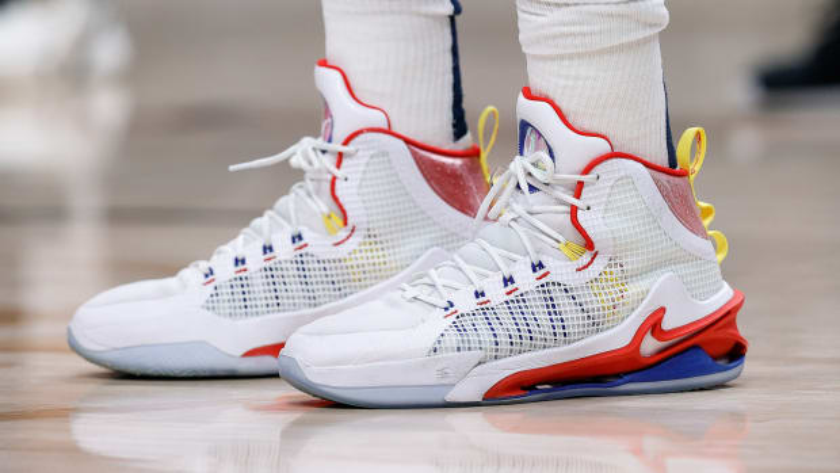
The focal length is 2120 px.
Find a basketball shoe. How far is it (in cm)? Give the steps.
Pixel: (548, 292)
Edges: (283, 377), (722, 235)
Span in pixels = √((722 − 283)² + (377 − 235)²) = 461 px
Actual span ≈ 31.7 cm
Depth = focal length × actual span / span in pixels = 2120 × 31.7 / 461 = 145.8 cm
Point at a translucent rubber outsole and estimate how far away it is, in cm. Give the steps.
Pixel: (621, 384)
Edges: (291, 384), (743, 367)
Span in pixels = √((743 − 291)² + (384 − 367)²) = 452 px
Actual span ≈ 31.3 cm
Depth = focal length × actual span / span in pixels = 2120 × 31.3 / 452 = 146.8 cm
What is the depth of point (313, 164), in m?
1.59
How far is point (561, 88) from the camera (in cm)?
145.9
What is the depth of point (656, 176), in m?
1.47
